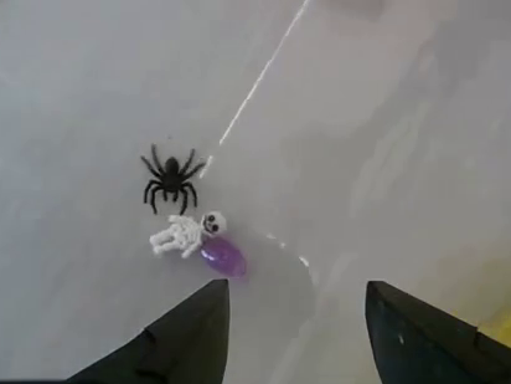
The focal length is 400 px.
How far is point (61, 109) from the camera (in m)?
0.183
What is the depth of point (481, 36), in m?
0.220
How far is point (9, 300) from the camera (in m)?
0.176
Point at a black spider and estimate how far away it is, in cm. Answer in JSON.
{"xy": [173, 178], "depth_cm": 18.6}
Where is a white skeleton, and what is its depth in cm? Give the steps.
Location: (182, 236)
Opposite edges: (150, 239), (221, 232)
Size in pixels = √((221 - 150)² + (239 - 232)²) = 71 px
True size ≈ 3.2 cm
Depth = focal length × true size / size in pixels = 400 × 3.2 / 71 = 18.0 cm
